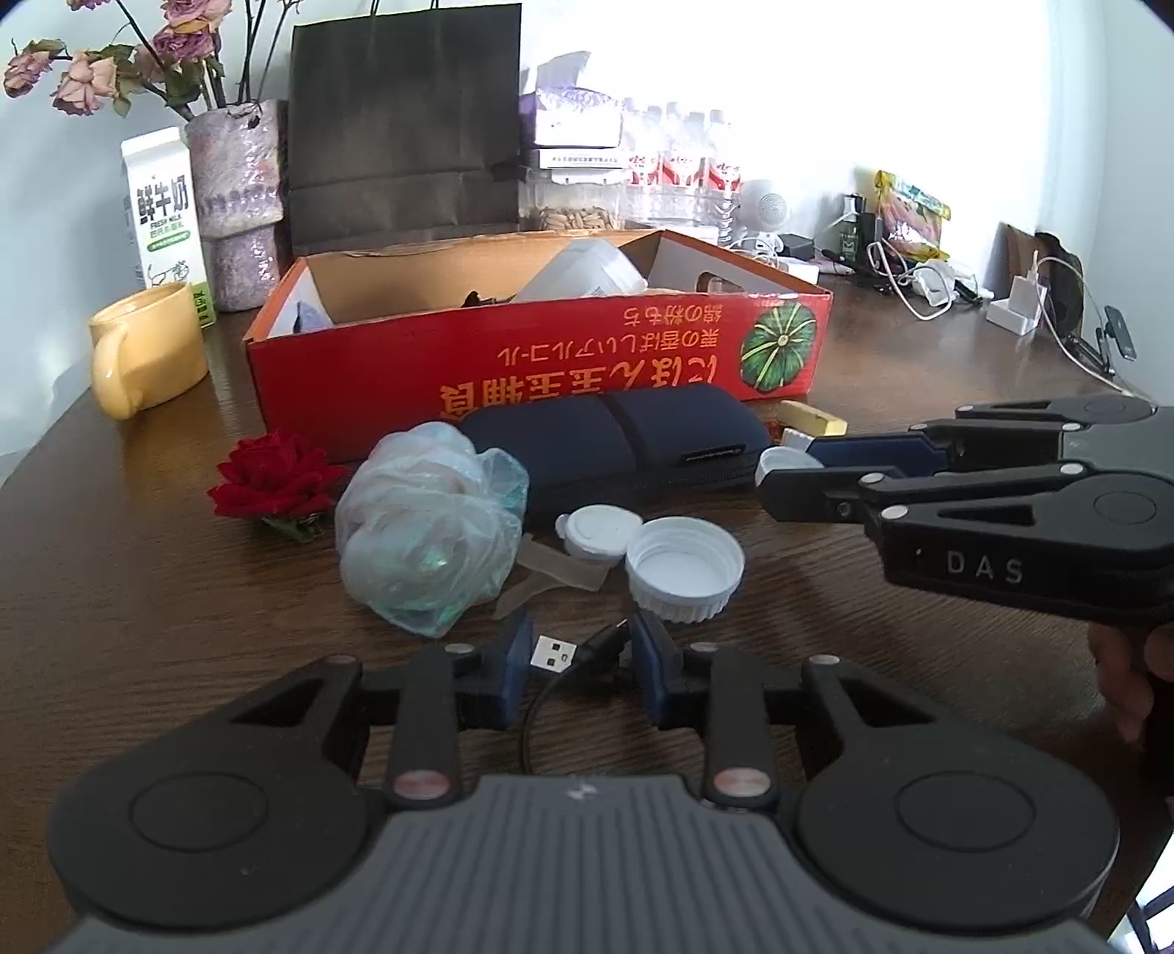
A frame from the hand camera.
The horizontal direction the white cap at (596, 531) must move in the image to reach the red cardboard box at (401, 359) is left.
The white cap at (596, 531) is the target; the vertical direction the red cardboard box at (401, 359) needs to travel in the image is down.
